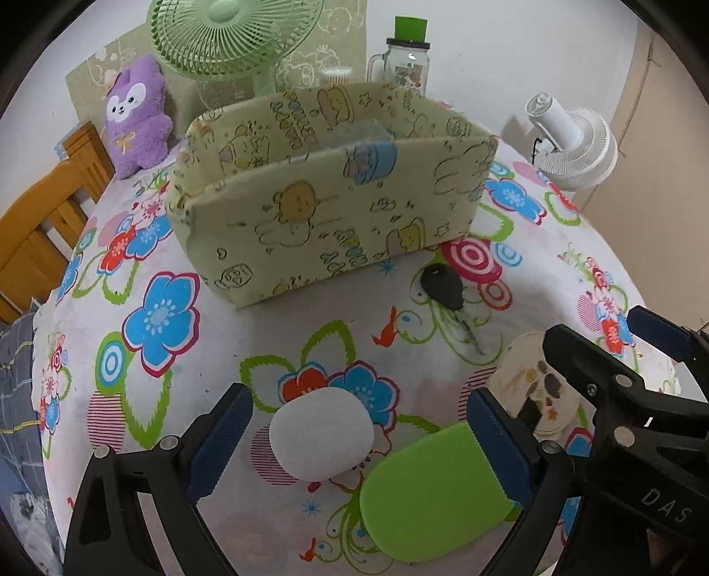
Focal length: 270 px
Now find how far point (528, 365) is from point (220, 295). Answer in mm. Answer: 210 millimeters
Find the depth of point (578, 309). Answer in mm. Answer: 188 millimeters
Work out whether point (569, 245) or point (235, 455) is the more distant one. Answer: point (569, 245)
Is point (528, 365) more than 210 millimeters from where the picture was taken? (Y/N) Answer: N
